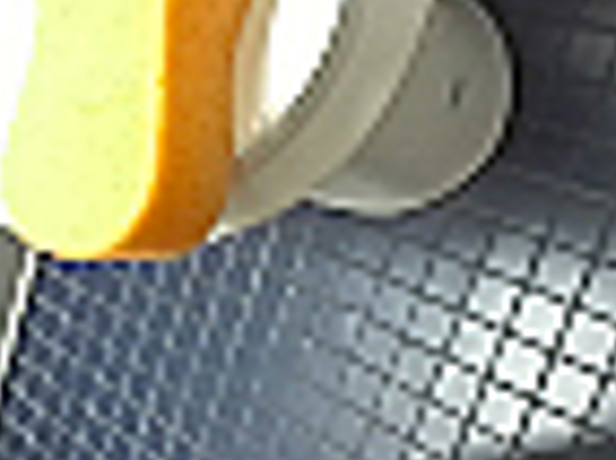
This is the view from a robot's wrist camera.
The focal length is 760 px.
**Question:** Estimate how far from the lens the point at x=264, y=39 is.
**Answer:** Roughly 0.42 m

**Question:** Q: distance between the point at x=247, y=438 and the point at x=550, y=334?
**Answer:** Roughly 0.41 m

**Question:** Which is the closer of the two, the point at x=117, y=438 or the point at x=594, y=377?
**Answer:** The point at x=594, y=377

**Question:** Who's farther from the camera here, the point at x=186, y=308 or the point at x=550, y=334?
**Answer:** The point at x=186, y=308

